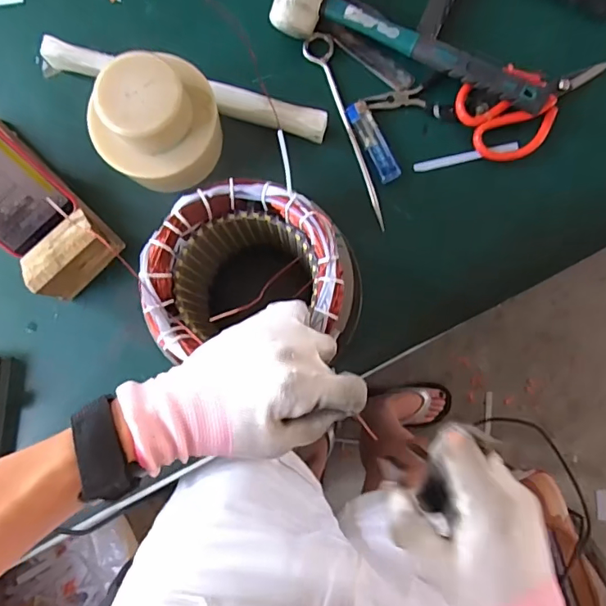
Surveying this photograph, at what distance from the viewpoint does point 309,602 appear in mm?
360

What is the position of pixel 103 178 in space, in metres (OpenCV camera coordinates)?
(-0.212, -0.132, 0.532)

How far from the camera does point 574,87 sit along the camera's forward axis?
1.676 ft

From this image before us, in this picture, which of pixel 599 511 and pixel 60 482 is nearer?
pixel 60 482

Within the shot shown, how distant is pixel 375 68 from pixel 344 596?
1.611 feet

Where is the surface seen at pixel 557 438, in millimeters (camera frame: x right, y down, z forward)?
(617, 329, 1218)

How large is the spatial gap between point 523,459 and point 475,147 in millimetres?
896

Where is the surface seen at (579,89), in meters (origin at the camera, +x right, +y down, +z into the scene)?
(0.282, -0.218, 0.512)

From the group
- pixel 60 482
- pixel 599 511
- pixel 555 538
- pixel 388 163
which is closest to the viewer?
pixel 60 482

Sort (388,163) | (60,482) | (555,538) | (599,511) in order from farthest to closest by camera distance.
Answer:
(599,511)
(555,538)
(388,163)
(60,482)

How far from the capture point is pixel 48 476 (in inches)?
10.20

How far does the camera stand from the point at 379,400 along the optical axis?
3.691 ft

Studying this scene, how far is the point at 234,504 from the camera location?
1.520 ft

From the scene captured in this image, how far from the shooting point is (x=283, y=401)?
28.9 cm

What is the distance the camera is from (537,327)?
120.5 centimetres

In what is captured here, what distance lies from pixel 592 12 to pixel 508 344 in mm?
828

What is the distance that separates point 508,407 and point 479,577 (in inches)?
39.65

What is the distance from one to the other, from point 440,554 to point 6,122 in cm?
57.1

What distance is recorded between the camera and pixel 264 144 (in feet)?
1.67

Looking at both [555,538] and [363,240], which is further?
[555,538]

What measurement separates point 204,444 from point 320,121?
0.34m

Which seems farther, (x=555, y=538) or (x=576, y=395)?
(x=576, y=395)

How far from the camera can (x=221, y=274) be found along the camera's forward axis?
50.9 centimetres
